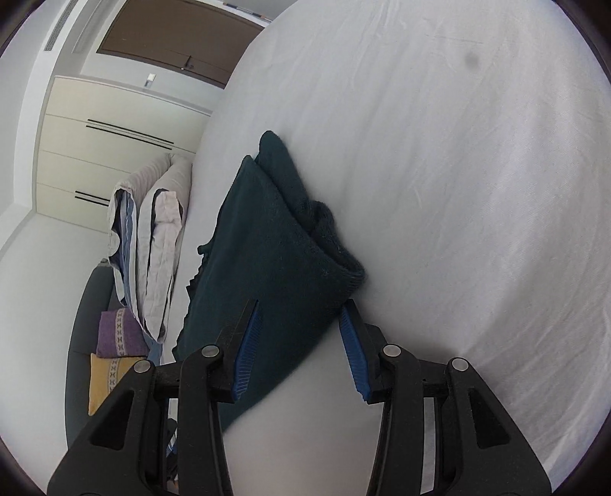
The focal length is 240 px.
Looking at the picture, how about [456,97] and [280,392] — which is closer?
[456,97]

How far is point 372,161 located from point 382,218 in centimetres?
3.7

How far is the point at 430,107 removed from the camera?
0.10 metres

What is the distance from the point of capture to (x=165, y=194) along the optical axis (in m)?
0.68

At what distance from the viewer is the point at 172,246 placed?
2.486 ft

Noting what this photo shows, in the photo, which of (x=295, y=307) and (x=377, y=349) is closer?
(x=377, y=349)

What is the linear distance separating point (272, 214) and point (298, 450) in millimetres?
180

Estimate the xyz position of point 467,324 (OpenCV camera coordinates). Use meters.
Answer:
(0.063, 0.029, 0.070)

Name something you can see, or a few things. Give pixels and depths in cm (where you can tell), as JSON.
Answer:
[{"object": "dark grey sofa", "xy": [82, 324]}, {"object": "yellow cushion", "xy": [107, 377]}, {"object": "purple cushion", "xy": [118, 332], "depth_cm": 115.6}, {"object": "ceiling vent", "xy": [57, 28]}]

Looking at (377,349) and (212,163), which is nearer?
(377,349)

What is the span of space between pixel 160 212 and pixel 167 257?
166 millimetres

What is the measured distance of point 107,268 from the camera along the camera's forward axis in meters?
1.66

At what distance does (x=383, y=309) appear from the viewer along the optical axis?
10.4cm

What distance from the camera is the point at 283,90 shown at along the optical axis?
28.1cm

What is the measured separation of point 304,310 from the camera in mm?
141

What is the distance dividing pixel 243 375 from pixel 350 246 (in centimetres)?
8.7

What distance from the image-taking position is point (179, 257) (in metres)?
0.79

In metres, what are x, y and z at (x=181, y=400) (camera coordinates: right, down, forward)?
(-0.034, 0.044, 0.052)
